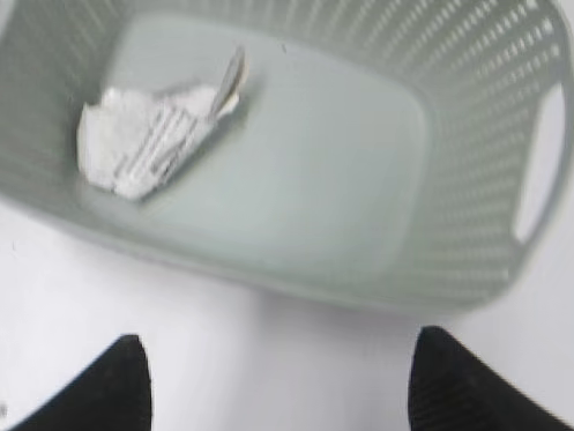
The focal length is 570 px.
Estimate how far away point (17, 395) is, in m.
0.26
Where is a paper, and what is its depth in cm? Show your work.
Pixel: (153, 128)
Endpoints: (78, 158), (235, 107)
Size in the image = √((235 − 78)² + (158 − 107)²) = 165 px
Actual size ≈ 7.9 cm
Depth = focal length × actual size ÷ size in the image = 570 × 7.9 ÷ 165 = 27.3 cm
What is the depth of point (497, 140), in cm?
24.3
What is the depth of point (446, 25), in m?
0.24
